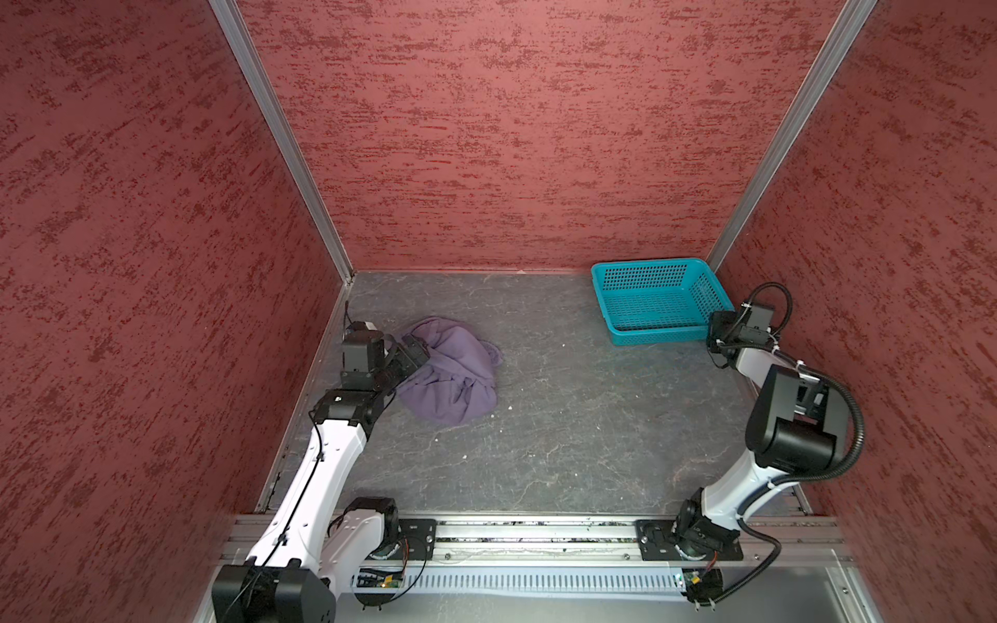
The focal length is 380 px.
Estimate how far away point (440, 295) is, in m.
1.19
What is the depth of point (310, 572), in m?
0.39
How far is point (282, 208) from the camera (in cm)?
92.0
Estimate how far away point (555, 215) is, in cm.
108.7
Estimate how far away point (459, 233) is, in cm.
114.8
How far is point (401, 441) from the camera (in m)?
0.89
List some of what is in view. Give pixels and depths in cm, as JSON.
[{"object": "white slotted cable duct", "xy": [445, 581], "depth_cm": 71.6}]
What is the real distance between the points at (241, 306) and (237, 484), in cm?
36.8
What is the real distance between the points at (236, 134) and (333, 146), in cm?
21.5
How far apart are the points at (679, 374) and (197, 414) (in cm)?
107.0
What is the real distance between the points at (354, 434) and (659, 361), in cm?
81.3
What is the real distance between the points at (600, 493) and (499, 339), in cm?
46.5
